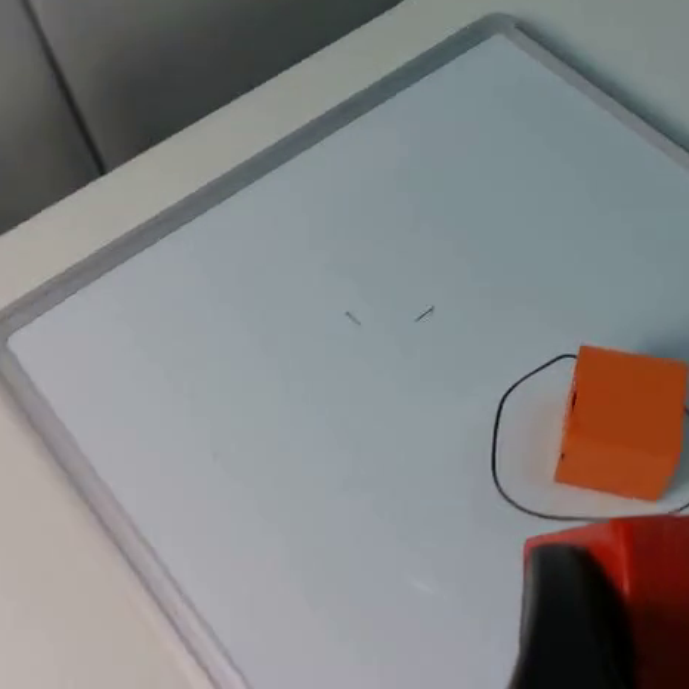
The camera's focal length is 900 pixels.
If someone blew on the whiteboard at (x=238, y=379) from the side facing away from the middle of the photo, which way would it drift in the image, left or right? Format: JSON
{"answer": "right"}

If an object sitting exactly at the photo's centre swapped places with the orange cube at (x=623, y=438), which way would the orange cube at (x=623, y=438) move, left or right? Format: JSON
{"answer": "left"}

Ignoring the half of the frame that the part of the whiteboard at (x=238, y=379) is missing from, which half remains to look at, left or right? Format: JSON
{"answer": "left"}

